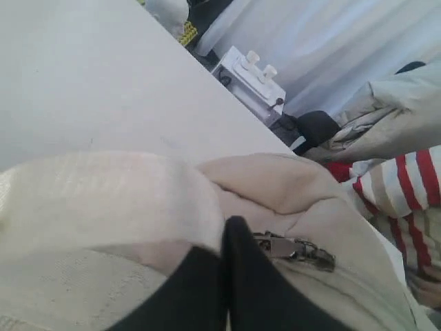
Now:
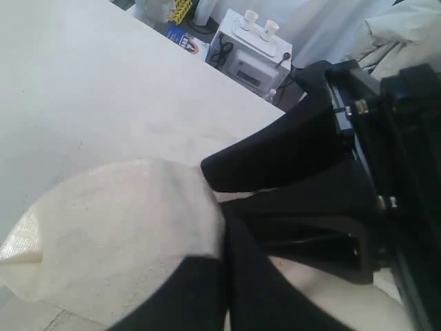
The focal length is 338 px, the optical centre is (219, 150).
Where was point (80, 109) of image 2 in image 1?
[95, 104]
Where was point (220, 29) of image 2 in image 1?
[221, 63]
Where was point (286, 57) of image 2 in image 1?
[279, 102]
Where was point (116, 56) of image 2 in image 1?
[138, 59]
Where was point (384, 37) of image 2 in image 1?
[384, 101]
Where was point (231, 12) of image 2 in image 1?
[234, 49]
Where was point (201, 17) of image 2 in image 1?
[204, 47]
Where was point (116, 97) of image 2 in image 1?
[133, 100]
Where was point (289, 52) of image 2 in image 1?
[283, 98]
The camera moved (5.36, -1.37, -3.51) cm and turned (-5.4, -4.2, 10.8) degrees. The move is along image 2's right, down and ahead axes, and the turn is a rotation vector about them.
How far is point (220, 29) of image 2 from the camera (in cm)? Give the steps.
Match in image 1: (221, 63)
Lens distortion: small
Corrected for the turn = (221, 63) rotated by (5.4, 4.2, -10.8) degrees = (226, 27)
Shift in x = 226 - 220 = 6 px, too small to triangulate
Estimated depth ≈ 273.6 cm
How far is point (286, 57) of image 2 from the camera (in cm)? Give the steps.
Match in image 1: (279, 102)
Lens distortion: small
Corrected for the turn = (279, 102) rotated by (5.4, 4.2, -10.8) degrees = (293, 55)
Shift in x = 293 - 286 = 7 px, too small to triangulate
Estimated depth ≈ 292.5 cm
